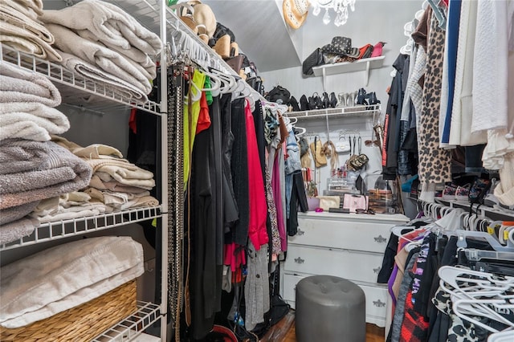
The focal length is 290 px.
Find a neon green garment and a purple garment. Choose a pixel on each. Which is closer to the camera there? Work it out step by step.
Neon green garment: pixel (193, 119), depth ≈ 123.3 cm
Purple garment: pixel (279, 207), depth ≈ 199.9 cm
Depths: 123.3 < 199.9
Closer: neon green garment
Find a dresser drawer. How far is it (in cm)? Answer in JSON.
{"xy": [369, 291], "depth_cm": 214.4}
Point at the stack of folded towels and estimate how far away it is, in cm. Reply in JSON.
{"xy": [106, 181], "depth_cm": 99.6}
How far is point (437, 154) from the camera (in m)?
1.143
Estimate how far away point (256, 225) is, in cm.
153.4
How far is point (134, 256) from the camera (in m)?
1.064
